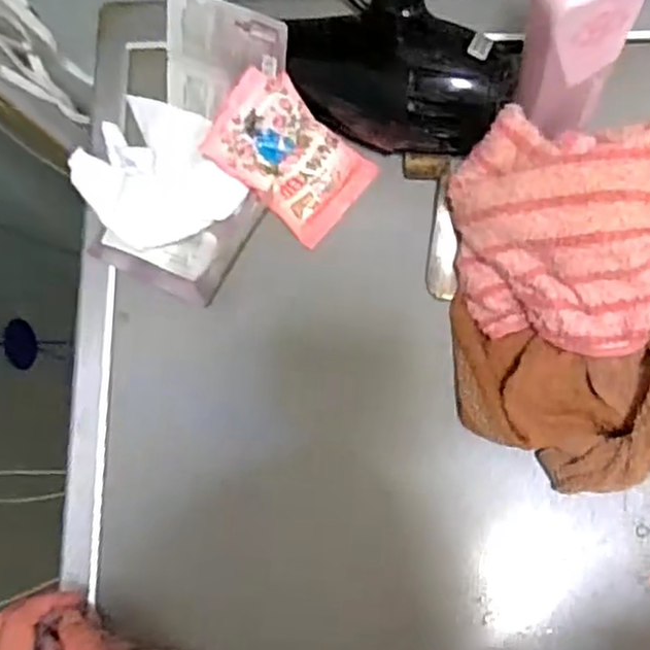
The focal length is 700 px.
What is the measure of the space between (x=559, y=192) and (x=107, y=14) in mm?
388

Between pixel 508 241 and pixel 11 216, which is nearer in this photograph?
pixel 508 241

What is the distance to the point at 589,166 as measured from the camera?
41.2cm

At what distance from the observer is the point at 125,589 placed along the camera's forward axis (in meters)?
0.493

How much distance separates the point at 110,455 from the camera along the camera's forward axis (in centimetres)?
51.1

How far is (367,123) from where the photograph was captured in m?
0.515

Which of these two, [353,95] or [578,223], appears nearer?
[578,223]

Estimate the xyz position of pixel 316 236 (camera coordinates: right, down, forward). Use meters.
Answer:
(-0.004, -0.064, 0.533)

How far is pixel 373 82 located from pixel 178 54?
0.462 ft

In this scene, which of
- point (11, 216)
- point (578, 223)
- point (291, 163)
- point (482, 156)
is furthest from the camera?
point (11, 216)

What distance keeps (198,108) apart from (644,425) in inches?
15.29

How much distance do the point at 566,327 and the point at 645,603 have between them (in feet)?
0.636

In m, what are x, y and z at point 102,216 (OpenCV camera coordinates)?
(-0.155, -0.074, 0.533)

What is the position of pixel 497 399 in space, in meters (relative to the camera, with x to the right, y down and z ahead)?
(0.114, 0.049, 0.449)

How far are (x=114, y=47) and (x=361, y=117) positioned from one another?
211 mm

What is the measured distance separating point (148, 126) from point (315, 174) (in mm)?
132

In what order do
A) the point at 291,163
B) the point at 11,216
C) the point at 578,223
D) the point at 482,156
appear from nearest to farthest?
the point at 578,223
the point at 482,156
the point at 291,163
the point at 11,216

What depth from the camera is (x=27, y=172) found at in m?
0.851

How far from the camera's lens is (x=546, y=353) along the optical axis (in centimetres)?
44.2

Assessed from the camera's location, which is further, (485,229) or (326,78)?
(326,78)

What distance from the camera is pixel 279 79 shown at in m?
0.505

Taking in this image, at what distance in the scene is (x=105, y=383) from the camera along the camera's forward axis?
522 millimetres

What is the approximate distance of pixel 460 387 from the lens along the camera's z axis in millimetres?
473
